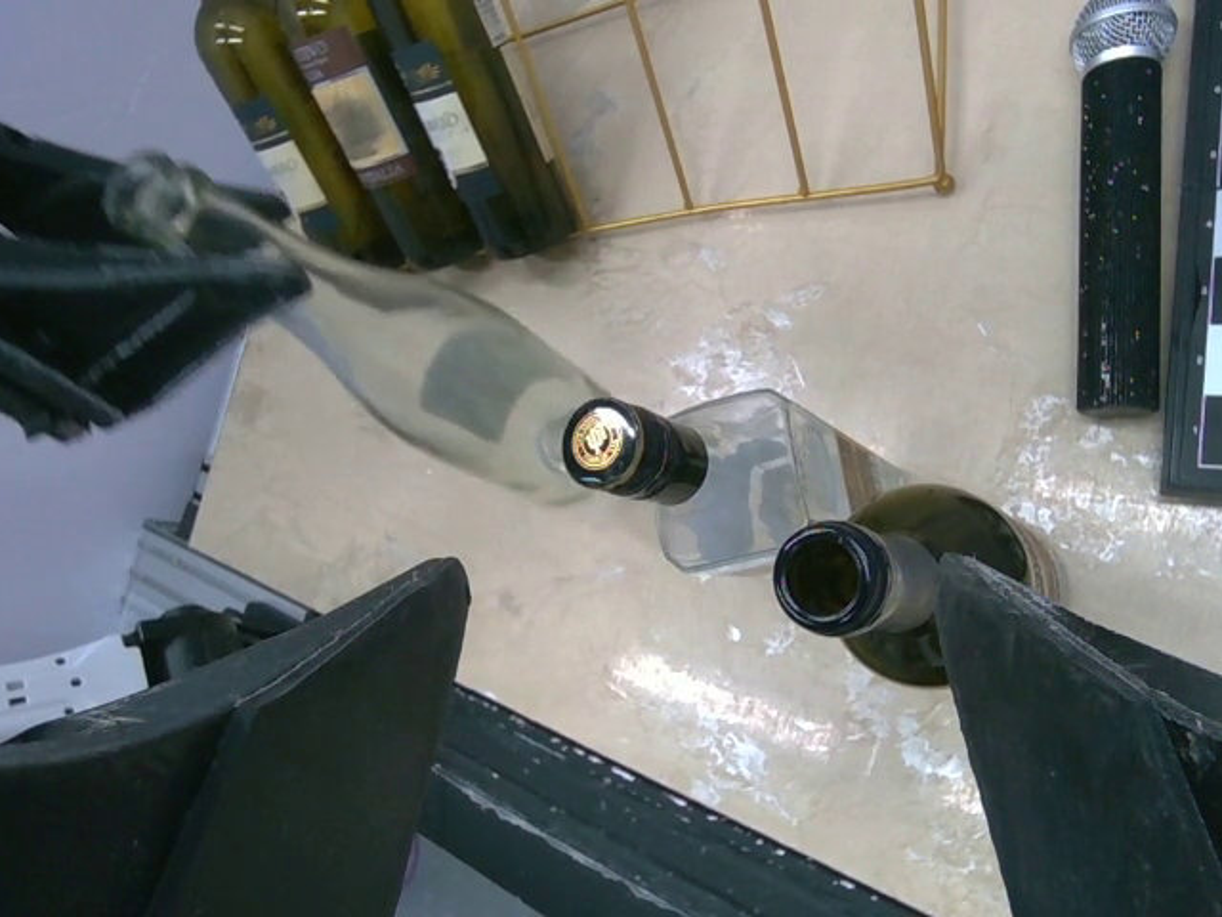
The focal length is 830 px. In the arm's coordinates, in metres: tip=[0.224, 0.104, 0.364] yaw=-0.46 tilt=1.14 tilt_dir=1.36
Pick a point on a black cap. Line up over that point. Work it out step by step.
Black cap: at (634, 457)
Going straight down, the gripper lands at: (812, 636)
Error right in the image ≈ -0.059 m
Error up in the image ≈ 0.056 m
Image right, in the arm's axes = (cos(yaw), sin(yaw)) = (cos(-0.46), sin(-0.46)) = (0.896, -0.444)
Image up, in the arm's axes = (-sin(yaw), cos(yaw)) = (0.444, 0.896)
Move = error right × image right + error up × image up = -0.059 × (0.896, -0.444) + 0.056 × (0.444, 0.896) = (-0.028, 0.076) m
Goal = tip + move = (0.224, 0.104) + (-0.028, 0.076) = (0.196, 0.180) m
Length of the move = √((-0.028)² + 0.076²) = 0.081 m
Lined up to begin with (within 0.02 m)? 0.081 ≥ 0.02, so no
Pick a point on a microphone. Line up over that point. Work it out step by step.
Microphone: at (1117, 319)
Going straight down, the gripper lands at: (812, 636)
Error right in the image ≈ 0.079 m
Error up in the image ≈ 0.169 m
Image right, in the arm's axes = (cos(yaw), sin(yaw)) = (cos(-0.46), sin(-0.46)) = (0.896, -0.444)
Image up, in the arm's axes = (-sin(yaw), cos(yaw)) = (0.444, 0.896)
Move = error right × image right + error up × image up = 0.079 × (0.896, -0.444) + 0.169 × (0.444, 0.896) = (0.146, 0.116) m
Goal = tip + move = (0.224, 0.104) + (0.146, 0.116) = (0.370, 0.220) m
Length of the move = √(0.146² + 0.116²) = 0.186 m
Lined up to begin with (within 0.02 m)? 0.186 ≥ 0.02, so no
